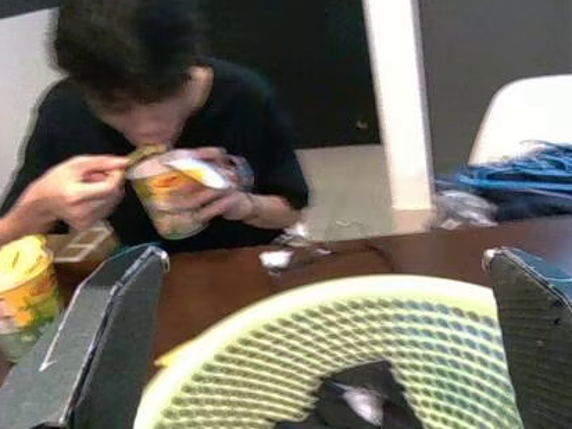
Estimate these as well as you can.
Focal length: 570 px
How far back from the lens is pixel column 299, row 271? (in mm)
That's 688 mm.
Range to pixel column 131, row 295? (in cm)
Approximately 8.8 cm.
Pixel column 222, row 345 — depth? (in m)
I'd say 0.439 m.
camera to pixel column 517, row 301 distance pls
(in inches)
Approximately 3.9 in.
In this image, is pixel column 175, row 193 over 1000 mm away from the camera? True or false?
false
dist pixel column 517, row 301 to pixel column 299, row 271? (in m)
My estimate is 0.592 m.
